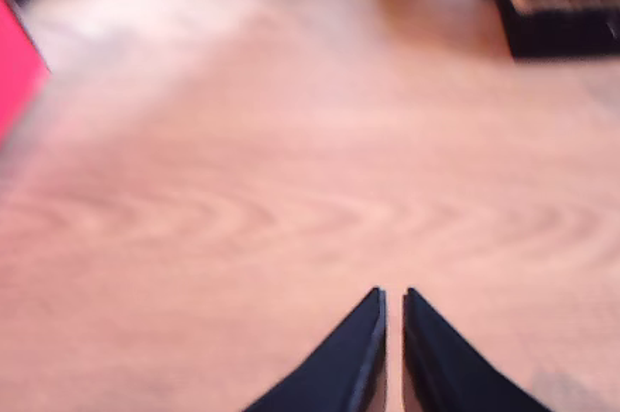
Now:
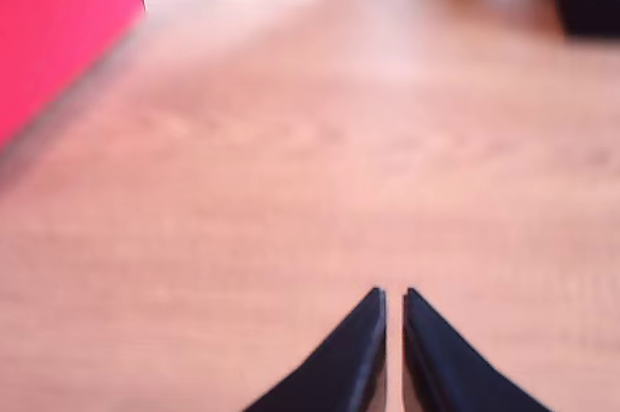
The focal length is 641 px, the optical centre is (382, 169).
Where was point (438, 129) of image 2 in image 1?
[377, 196]
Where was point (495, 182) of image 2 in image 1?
[439, 263]
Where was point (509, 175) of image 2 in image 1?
[454, 251]
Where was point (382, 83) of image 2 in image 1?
[314, 140]
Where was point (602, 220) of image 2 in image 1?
[555, 303]
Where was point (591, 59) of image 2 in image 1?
[541, 84]
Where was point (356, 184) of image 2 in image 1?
[290, 280]
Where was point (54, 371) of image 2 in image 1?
out of view
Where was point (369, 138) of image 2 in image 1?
[302, 217]
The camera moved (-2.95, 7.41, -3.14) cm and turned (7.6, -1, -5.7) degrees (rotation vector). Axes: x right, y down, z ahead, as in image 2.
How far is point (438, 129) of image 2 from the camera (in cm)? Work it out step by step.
Match in image 1: (377, 196)
Lens distortion: small
Corrected for the turn = (377, 196) rotated by (-7.6, 1, 5.7) degrees = (381, 282)
Disparity in y = 282 − 129 = 153 px
Pixels from centre = 282 − 169 = 113 px
Depth = (focal length × move down − pixels from centre × move ahead) / disparity = (641 × 7.41 − 113 × (-3.14)) / 153 = (4749.81 − (-354.82)) / 153 = 5104.63 / 153 = 33.4 cm
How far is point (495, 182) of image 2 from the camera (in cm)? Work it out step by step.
Match in image 1: (439, 263)
Lens distortion: small
Corrected for the turn = (439, 263) rotated by (-7.6, 1, 5.7) degrees = (438, 358)
Disparity in y = 358 − 182 = 176 px
Pixels from centre = 358 − 169 = 189 px
Depth = (focal length × move down − pixels from centre × move ahead) / disparity = (641 × 7.41 − 189 × (-3.14)) / 176 = (4749.81 − (-593.46)) / 176 = 5343.27 / 176 = 30.4 cm
